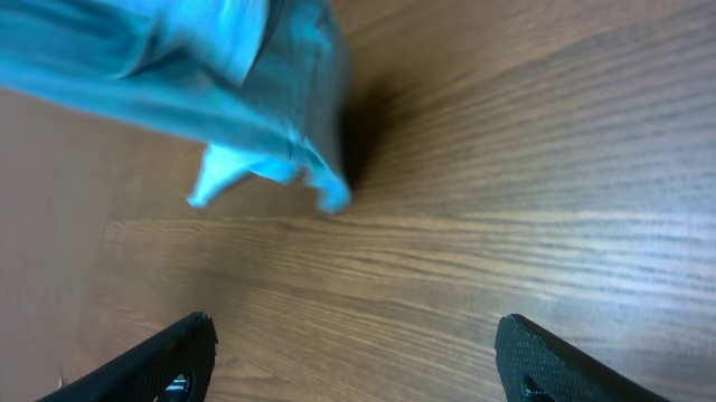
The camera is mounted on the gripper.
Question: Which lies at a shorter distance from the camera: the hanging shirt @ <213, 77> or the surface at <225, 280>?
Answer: The hanging shirt @ <213, 77>, it seems.

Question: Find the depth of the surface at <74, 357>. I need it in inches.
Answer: Roughly 31.2 in from the viewpoint.

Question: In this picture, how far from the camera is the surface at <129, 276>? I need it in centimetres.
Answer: I'd estimate 68.7 cm.

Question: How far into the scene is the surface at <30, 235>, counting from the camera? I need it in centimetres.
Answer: Approximately 77.5 cm.

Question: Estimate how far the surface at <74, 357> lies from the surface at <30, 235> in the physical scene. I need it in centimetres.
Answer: Roughly 28.5 cm in a straight line.

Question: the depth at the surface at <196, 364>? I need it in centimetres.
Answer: Its depth is about 8.5 cm.

